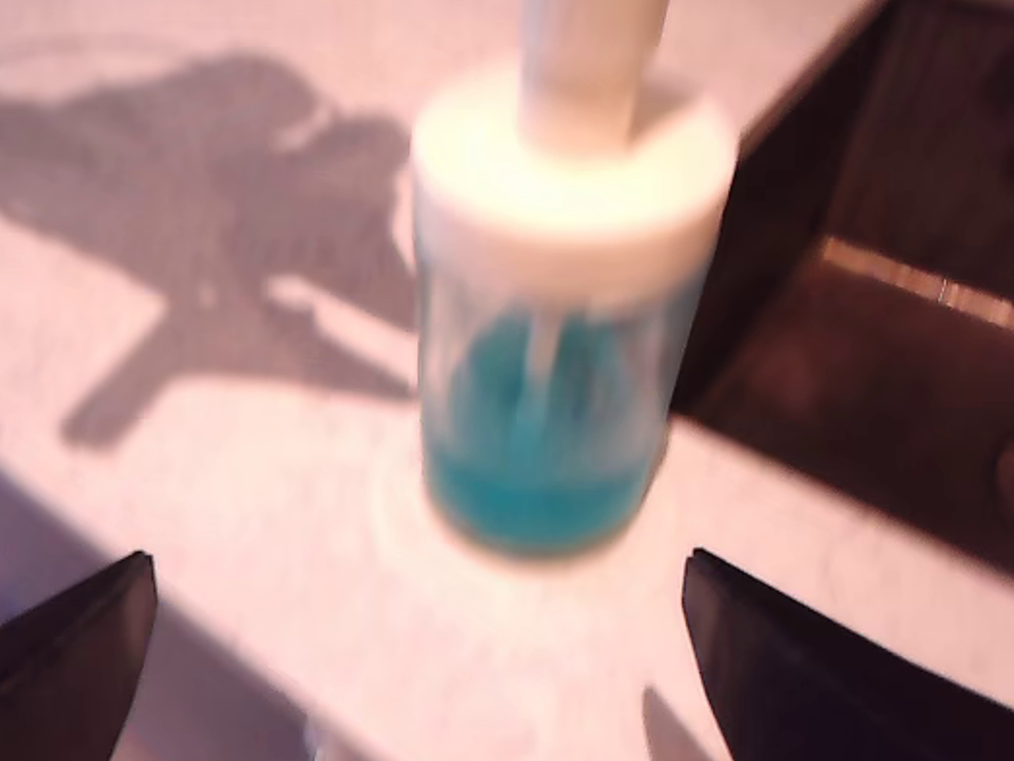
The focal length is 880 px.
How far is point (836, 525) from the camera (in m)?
0.247
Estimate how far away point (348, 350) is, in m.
0.301
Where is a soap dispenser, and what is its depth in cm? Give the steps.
Location: (572, 173)
Edges: (416, 238), (715, 238)
Apparent size = 715 - 416 = 299 px
Physical size ~ 5.7 cm
Distance = focal length * physical size / apparent size = 880 * 5.7 / 299 = 16.8 cm
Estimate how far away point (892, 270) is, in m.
0.601
